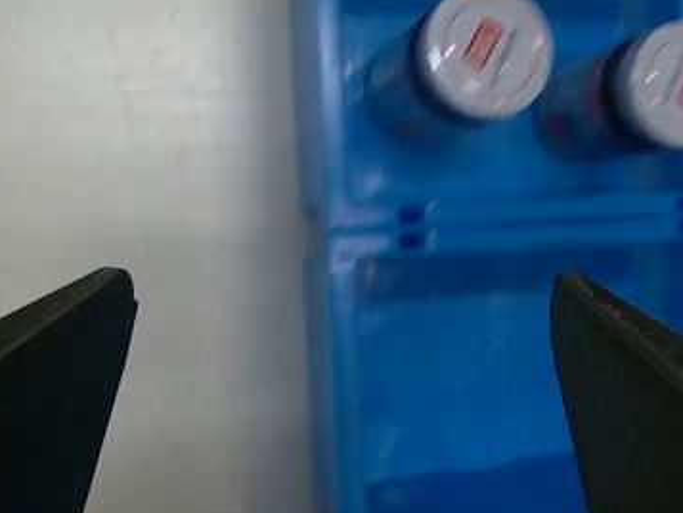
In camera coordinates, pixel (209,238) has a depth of forty centimetres.
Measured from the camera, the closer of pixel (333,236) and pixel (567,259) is pixel (333,236).
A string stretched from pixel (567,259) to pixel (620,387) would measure thirty-five centimetres.
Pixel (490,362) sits forty-three centimetres from the camera.
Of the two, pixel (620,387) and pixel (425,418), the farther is pixel (425,418).
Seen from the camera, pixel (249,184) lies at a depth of forty centimetres.
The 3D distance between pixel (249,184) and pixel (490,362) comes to seventeen centimetres.
